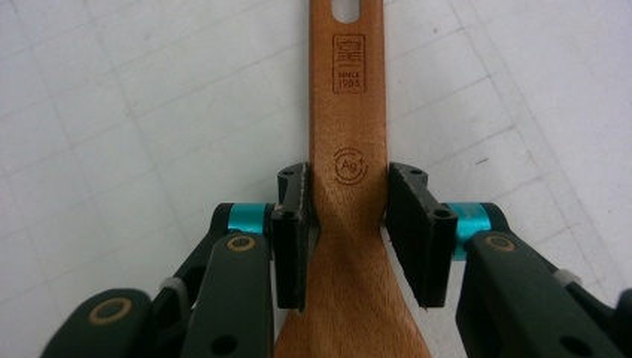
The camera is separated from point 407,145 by 11.1cm.
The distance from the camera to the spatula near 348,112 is 10.3cm.
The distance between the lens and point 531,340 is 4.5cm.
